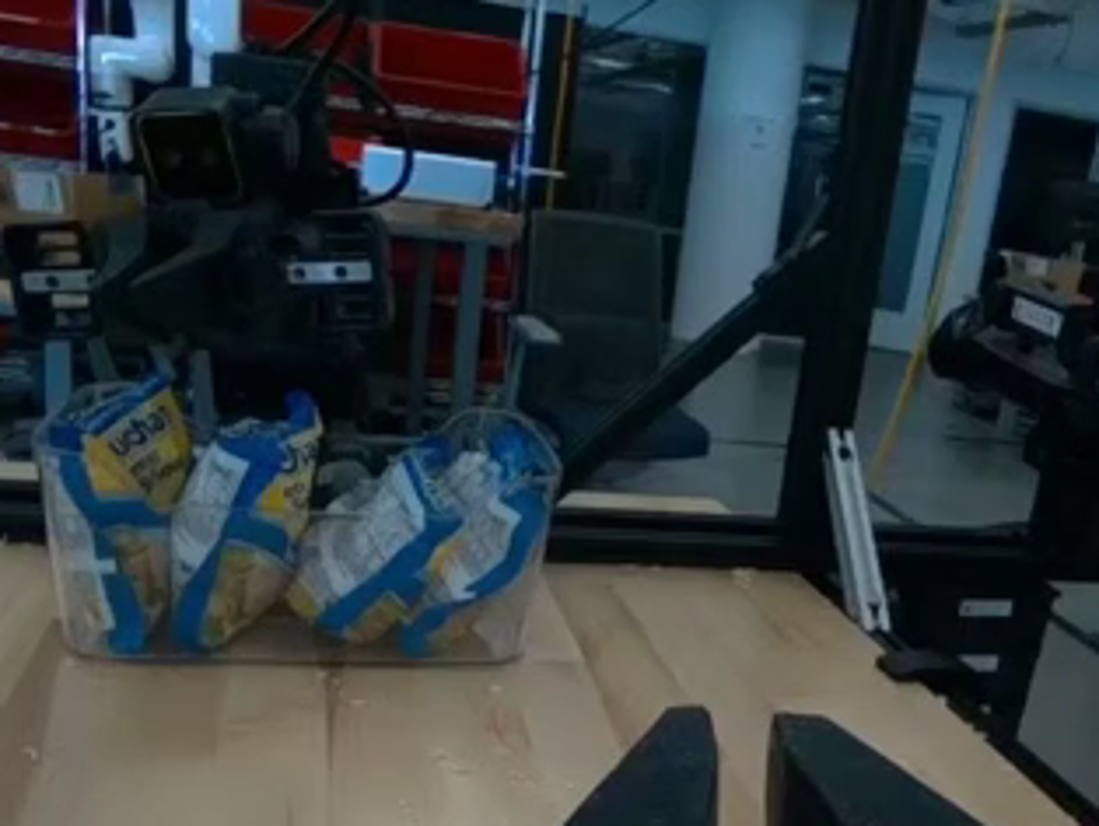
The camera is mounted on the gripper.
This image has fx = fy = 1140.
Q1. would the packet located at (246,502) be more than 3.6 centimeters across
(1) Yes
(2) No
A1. 1

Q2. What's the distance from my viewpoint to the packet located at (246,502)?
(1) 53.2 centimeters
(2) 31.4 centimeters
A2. 1

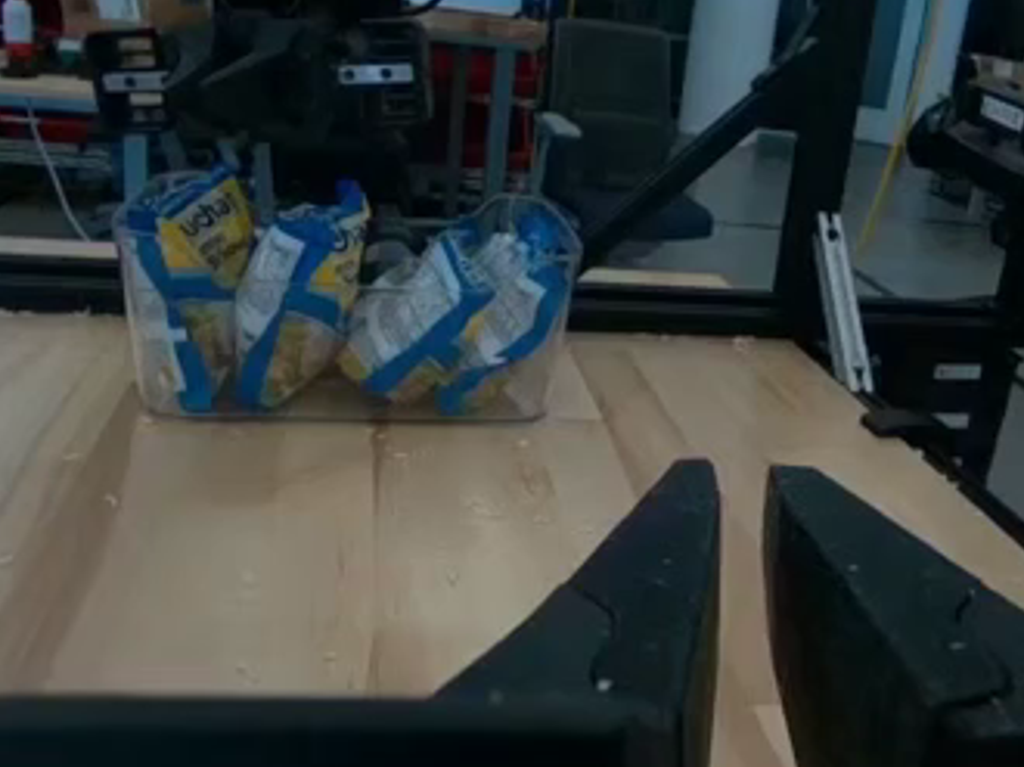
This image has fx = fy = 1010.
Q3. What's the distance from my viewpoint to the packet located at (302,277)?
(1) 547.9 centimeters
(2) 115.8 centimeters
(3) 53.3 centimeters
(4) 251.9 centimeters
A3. 3

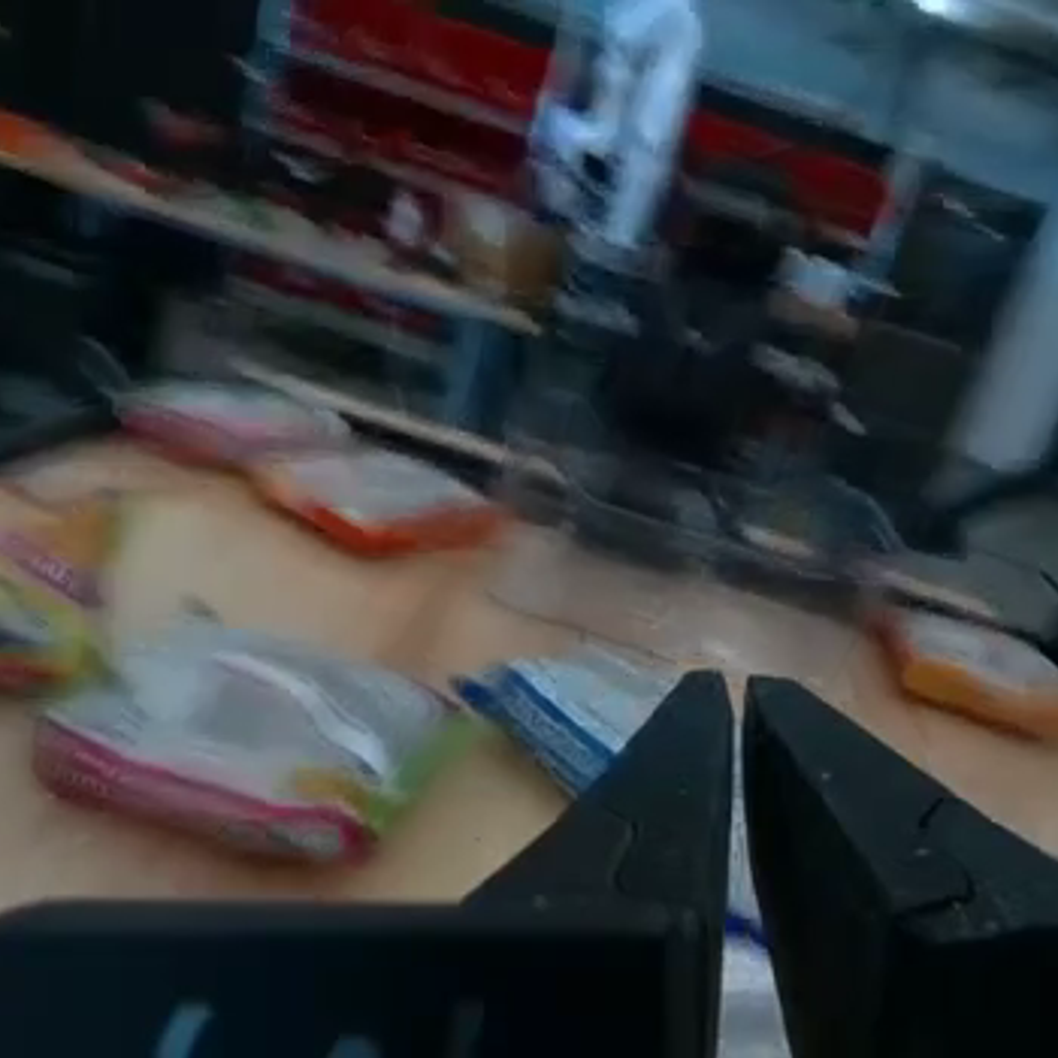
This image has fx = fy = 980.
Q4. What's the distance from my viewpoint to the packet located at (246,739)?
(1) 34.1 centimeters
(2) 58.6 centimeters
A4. 1

